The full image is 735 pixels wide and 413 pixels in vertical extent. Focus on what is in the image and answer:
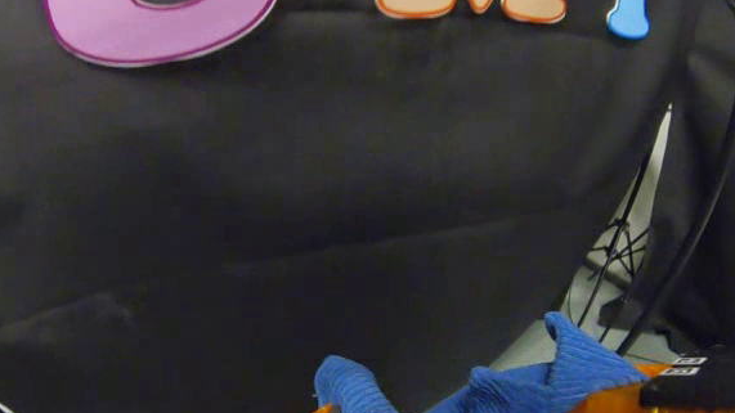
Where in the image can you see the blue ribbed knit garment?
(500, 405)

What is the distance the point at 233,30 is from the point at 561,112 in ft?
1.613

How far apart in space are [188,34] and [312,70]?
14.1 centimetres

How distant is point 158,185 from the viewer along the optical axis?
40.3cm

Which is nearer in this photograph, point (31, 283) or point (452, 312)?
point (31, 283)

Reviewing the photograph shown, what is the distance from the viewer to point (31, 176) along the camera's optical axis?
0.327 meters

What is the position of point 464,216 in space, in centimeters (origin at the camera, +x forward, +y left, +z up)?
(59.6, -14.3, -1.6)

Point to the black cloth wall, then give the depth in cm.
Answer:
(242,187), 44.4 cm

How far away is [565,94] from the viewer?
0.577 meters

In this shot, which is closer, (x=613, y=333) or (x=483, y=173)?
(x=483, y=173)

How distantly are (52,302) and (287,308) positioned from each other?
12.34 inches

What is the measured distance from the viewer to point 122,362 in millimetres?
442

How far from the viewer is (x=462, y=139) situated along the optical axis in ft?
1.761

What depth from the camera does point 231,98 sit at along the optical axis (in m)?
0.402

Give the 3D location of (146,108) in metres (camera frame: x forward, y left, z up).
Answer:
(0.368, 0.224, 0.118)

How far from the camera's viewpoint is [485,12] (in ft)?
1.507

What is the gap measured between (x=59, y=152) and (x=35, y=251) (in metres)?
0.134

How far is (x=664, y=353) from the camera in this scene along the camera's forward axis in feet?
3.349

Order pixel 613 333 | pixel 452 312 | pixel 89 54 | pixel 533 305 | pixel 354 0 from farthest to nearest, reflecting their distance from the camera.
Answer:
pixel 613 333, pixel 533 305, pixel 452 312, pixel 354 0, pixel 89 54
